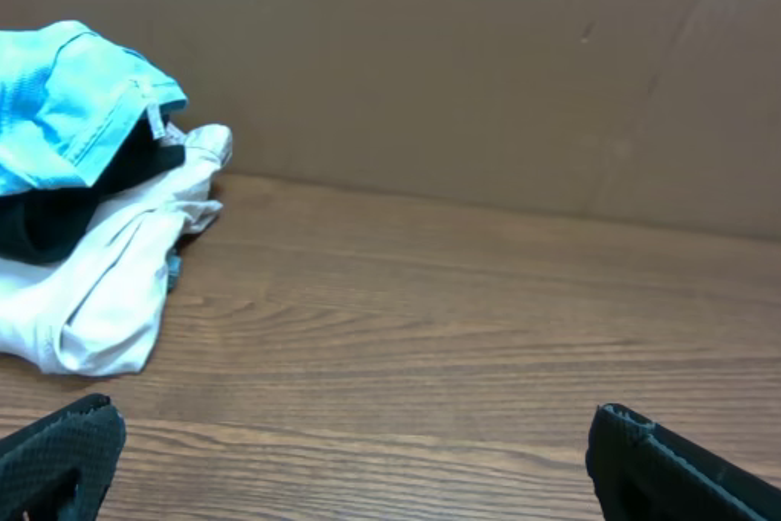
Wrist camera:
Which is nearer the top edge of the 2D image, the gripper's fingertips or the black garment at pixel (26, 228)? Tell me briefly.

The black garment at pixel (26, 228) is nearer the top of the 2D image than the gripper's fingertips.

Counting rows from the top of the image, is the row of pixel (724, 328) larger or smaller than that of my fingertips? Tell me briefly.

The row number is smaller for pixel (724, 328).

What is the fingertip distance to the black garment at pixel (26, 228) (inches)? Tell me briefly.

The gap is 11.7 inches.

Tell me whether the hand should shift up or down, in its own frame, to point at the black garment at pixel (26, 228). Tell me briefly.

The gripper should go down.

